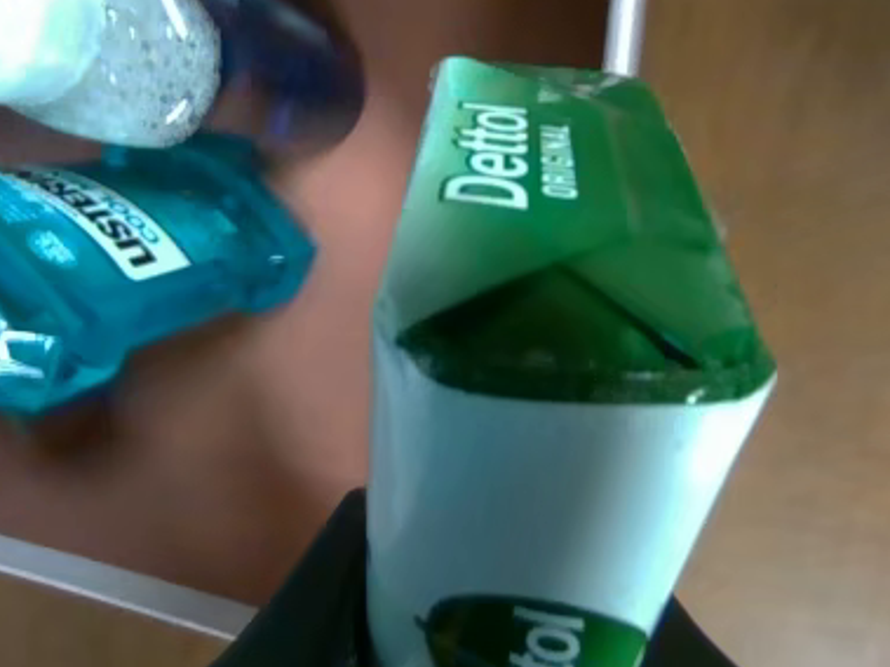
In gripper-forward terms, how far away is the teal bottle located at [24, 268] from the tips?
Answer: 7.3 centimetres
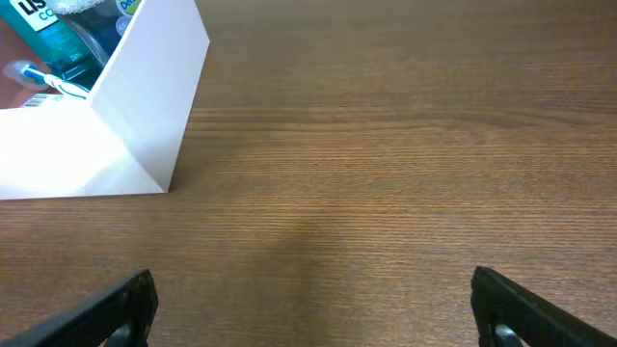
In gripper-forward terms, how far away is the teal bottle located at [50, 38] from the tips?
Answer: 19.7 centimetres
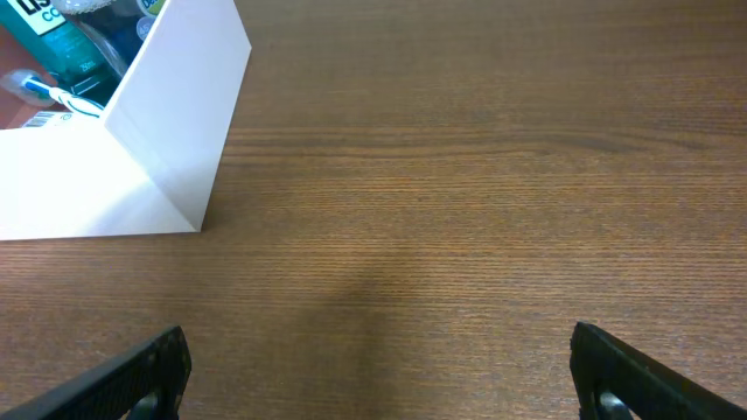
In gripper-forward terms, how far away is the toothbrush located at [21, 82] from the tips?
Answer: 21.2 centimetres
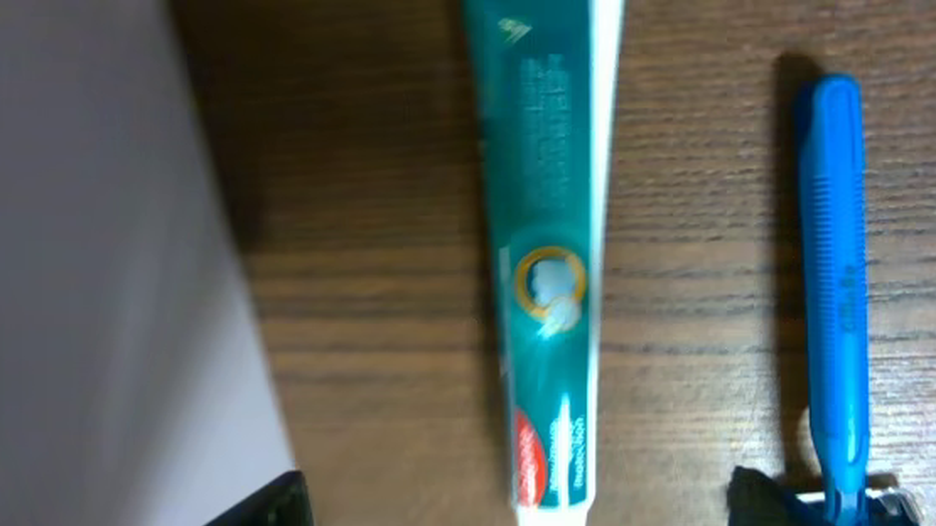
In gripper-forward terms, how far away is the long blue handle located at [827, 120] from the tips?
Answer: 4.4 centimetres
